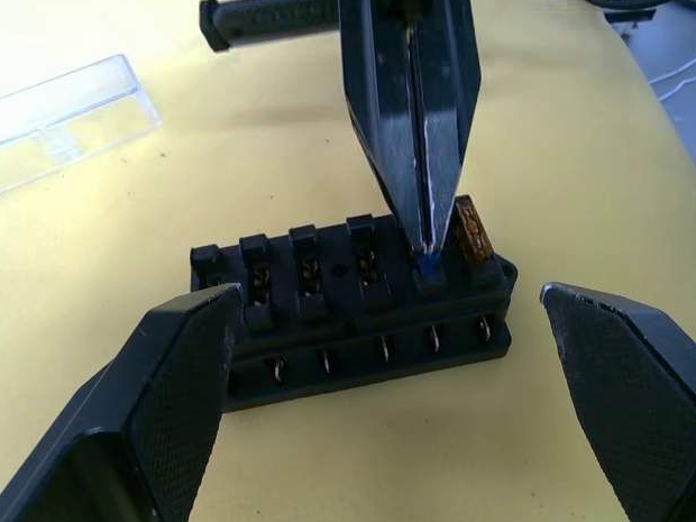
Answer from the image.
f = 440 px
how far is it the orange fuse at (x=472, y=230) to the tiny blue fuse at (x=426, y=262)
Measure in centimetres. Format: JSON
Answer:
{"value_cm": 1.6}
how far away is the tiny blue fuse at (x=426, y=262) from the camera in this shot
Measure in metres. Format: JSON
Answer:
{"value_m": 0.113}
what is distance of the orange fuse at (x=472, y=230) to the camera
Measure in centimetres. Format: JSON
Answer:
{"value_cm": 11.7}
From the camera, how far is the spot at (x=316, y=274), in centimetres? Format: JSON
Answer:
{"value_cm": 12.6}
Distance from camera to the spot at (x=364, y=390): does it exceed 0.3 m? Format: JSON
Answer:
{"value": false}
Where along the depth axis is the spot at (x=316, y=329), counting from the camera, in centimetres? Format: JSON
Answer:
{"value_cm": 11.7}
